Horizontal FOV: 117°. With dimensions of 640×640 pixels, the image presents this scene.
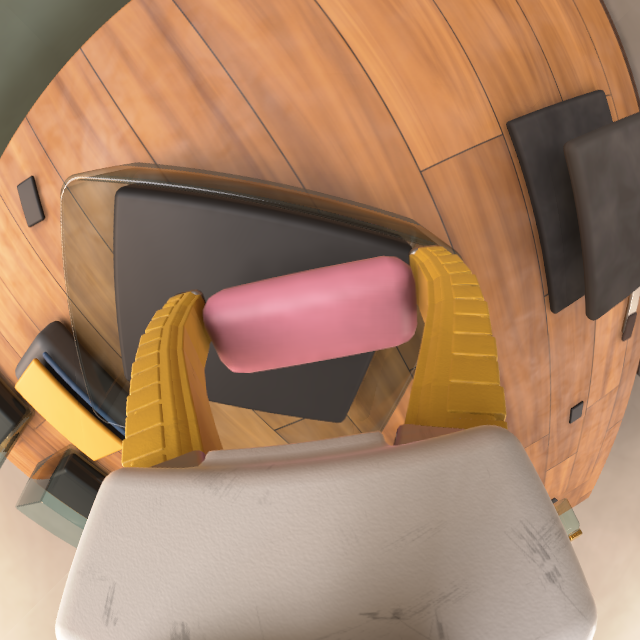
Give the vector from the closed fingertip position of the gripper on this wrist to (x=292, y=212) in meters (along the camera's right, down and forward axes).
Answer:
(-0.012, -0.058, 0.041)

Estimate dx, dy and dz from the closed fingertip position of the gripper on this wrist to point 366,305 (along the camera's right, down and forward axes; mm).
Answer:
(28, 10, -26)

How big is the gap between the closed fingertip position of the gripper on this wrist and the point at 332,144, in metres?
0.130

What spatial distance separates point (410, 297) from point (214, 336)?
0.097 m

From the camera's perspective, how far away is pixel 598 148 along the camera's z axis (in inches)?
5.77

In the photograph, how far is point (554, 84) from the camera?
0.176 m

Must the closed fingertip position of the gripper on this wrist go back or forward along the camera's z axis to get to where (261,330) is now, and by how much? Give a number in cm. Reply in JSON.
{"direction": "back", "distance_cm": 2.1}

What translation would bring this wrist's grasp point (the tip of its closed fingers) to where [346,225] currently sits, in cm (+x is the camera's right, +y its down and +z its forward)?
(2.6, -5.0, 4.7)

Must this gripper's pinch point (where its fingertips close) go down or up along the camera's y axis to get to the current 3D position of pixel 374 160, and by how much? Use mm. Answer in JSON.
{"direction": "up", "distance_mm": 109}

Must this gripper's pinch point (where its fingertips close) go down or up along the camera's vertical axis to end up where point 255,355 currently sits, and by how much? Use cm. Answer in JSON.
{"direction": "down", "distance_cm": 3.4}

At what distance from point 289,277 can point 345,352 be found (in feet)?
0.153

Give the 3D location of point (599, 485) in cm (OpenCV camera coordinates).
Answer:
(174.3, 103.2, 120.7)

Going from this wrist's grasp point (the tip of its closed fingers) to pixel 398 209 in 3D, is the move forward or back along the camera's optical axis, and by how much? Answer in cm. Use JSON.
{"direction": "forward", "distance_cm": 7.7}

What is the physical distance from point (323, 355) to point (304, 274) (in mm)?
42

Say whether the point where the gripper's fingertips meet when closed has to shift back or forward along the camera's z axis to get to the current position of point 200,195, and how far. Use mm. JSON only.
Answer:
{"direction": "forward", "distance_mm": 29}

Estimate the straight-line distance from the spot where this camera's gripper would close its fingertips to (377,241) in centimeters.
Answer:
7.6

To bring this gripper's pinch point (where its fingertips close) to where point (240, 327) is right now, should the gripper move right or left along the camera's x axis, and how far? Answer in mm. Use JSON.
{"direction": "left", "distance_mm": 30}

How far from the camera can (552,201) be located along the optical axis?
0.226 metres

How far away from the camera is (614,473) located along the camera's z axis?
3.880 ft

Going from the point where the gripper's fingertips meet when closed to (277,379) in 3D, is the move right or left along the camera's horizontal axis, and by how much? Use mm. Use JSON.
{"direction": "left", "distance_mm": 30}
